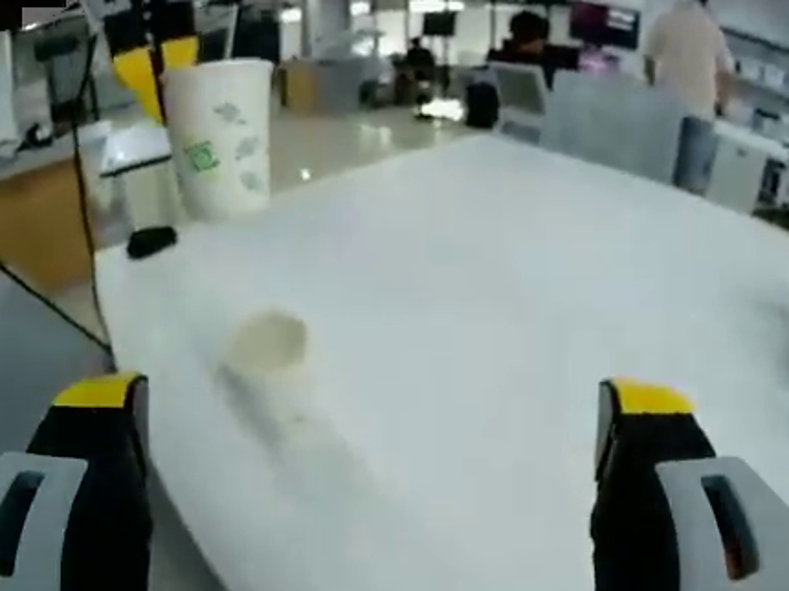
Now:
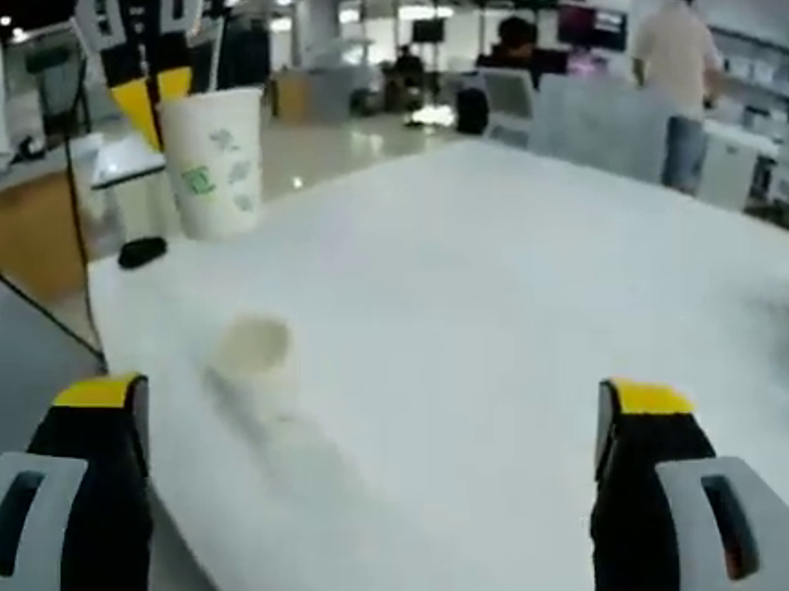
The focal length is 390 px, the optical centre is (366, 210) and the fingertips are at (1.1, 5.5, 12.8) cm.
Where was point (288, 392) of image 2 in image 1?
[304, 389]
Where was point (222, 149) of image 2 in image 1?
[228, 122]
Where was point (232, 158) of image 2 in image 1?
[238, 133]
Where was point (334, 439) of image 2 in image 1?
[345, 436]
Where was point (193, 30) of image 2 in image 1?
[201, 0]
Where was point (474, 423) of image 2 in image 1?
[486, 422]
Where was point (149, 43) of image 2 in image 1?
[155, 10]
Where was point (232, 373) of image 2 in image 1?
[245, 370]
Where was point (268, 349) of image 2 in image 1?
[285, 346]
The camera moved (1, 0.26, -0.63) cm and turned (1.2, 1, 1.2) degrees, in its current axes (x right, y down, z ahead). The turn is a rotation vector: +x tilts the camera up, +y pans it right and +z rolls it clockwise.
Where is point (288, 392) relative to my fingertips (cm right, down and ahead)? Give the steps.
Same point in image 1: (304, 389)
Lens distortion: too large to triangulate
Estimated depth: about 28.0 cm
Right of the camera: about -6.1 cm
Down from the camera: about 14.3 cm
From the fingertips = (right, down, depth) - fingertips = (-6.1, 14.3, 28.0) - (1.1, 5.5, 12.8) = (-7.2, 8.8, 15.2) cm
If I closed now, would that point be between the fingertips? no
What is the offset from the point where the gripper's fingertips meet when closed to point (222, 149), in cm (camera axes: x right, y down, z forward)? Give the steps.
Same point in image 1: (228, 122)
Lens distortion: too large to triangulate
Estimated depth: about 19.9 cm
Right of the camera: about -7.8 cm
Down from the camera: about -3.3 cm
From the fingertips = (right, down, depth) - fingertips = (-7.8, -3.3, 19.9) - (1.1, 5.5, 12.8) = (-8.9, -8.8, 7.1) cm
If I closed now, would that point be between the fingertips? no
